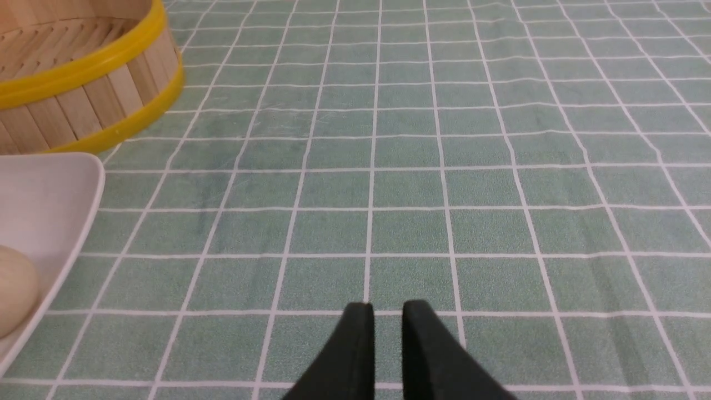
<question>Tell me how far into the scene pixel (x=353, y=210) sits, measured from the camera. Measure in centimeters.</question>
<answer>Its depth is about 31.8 centimeters.</answer>
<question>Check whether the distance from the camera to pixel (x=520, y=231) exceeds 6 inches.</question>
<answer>yes</answer>
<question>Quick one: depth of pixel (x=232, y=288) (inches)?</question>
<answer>10.9 inches, roughly.</answer>
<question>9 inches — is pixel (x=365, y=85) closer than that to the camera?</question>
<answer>no</answer>
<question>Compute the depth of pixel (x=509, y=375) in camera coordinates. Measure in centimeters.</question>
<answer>Its depth is about 23.0 centimeters.</answer>
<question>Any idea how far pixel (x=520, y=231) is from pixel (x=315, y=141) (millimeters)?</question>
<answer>Looks like 164 millimeters.</answer>
